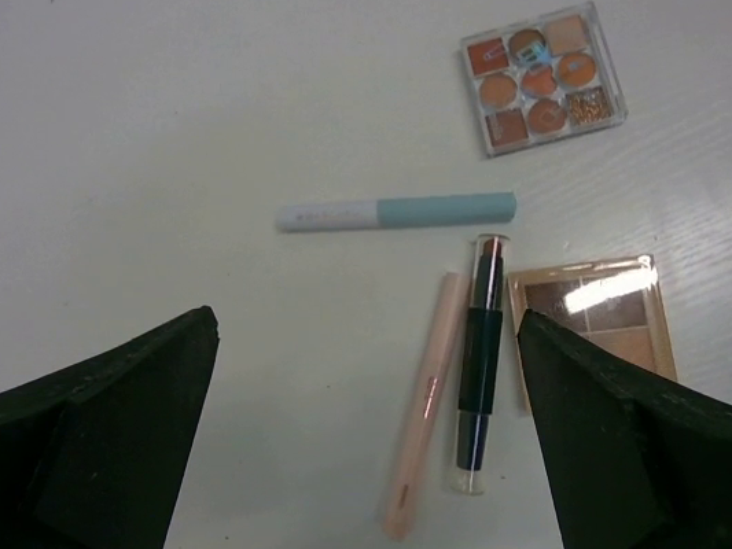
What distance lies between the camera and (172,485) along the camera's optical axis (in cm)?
12.5

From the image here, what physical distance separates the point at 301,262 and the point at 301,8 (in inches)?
5.97

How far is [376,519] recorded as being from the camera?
0.874 ft

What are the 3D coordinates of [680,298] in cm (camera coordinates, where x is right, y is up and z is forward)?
(14.7, -1.1, 24.4)

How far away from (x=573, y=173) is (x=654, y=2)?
100mm

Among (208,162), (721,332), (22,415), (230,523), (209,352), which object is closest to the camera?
(22,415)

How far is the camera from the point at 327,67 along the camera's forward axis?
0.994 feet

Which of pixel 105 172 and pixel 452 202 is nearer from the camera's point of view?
pixel 452 202

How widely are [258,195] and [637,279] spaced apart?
0.202 metres

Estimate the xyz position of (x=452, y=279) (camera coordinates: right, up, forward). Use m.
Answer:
(0.043, -0.002, 0.267)

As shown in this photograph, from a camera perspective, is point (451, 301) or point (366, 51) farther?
point (366, 51)

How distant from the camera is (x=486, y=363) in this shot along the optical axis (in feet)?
0.831

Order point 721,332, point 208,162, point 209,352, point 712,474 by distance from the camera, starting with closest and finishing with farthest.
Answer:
point 712,474 → point 209,352 → point 721,332 → point 208,162

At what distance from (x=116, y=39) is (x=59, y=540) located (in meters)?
0.340

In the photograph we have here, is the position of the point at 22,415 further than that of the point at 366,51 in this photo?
No

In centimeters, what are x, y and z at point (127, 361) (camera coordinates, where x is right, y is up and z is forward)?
(-4.6, -1.7, 10.6)

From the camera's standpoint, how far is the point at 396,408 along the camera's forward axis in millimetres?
270

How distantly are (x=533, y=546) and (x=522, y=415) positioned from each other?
0.059m

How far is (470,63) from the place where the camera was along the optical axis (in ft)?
0.917

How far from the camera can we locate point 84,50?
347 millimetres

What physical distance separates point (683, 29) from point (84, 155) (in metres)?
0.347

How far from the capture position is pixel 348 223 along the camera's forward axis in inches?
11.17

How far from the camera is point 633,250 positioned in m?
0.251
